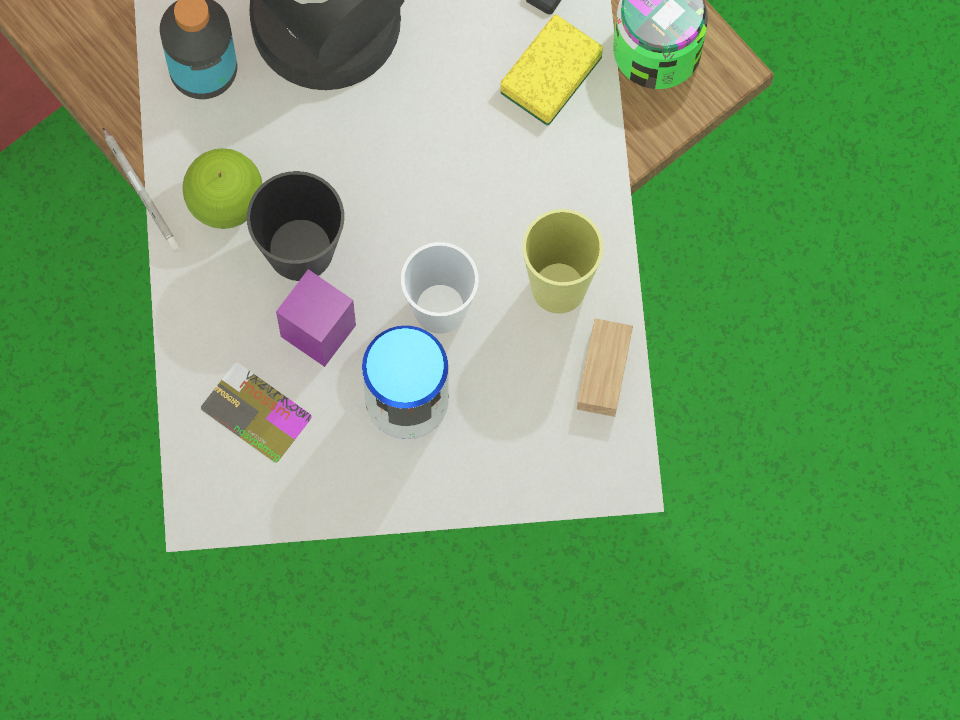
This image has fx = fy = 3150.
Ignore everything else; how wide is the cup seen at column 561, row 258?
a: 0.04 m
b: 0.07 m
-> b
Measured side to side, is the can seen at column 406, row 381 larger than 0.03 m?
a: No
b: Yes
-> b
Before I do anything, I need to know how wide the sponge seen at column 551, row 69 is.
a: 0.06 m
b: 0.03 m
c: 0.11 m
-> a
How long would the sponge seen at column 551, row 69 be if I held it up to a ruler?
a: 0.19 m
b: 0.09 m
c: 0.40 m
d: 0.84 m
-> b
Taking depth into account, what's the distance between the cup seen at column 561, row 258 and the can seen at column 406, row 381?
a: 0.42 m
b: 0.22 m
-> b
